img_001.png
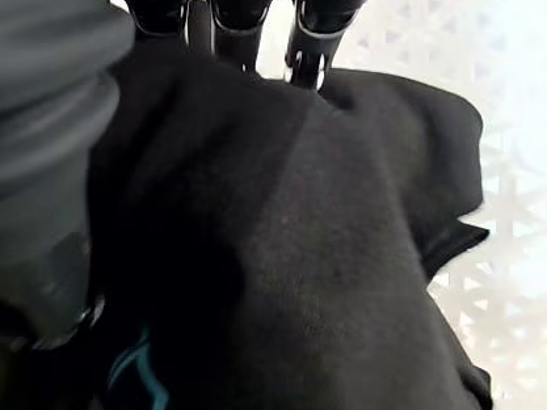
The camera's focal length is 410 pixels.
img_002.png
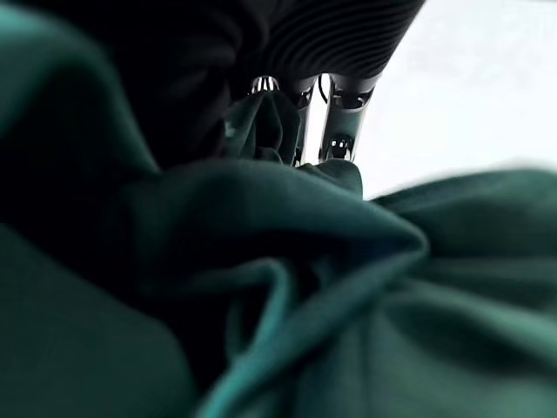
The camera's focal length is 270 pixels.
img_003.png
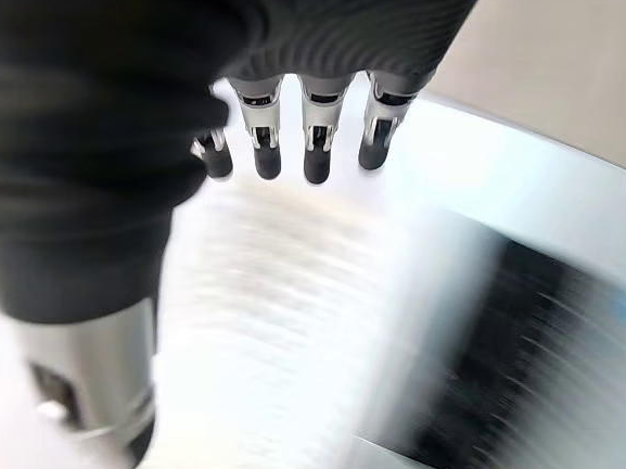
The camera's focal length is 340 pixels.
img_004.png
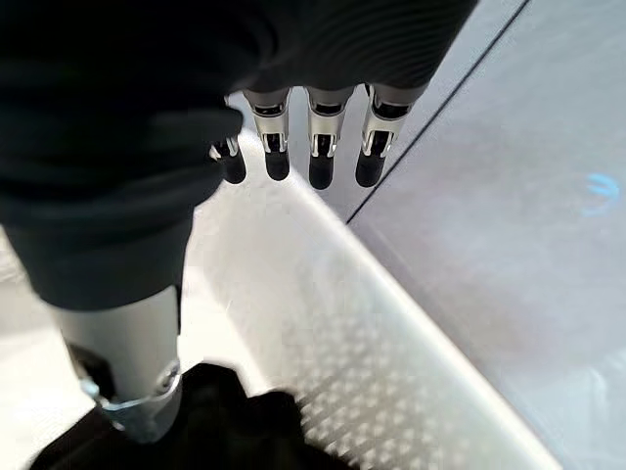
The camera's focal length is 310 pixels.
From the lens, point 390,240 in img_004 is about 52 centimetres away.
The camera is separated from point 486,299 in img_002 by 6 centimetres.
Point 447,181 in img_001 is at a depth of 16 centimetres.
